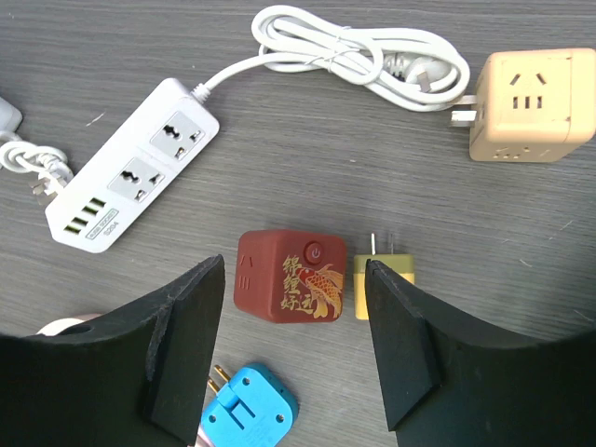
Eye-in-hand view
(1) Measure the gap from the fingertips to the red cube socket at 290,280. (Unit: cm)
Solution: around 7.0 cm
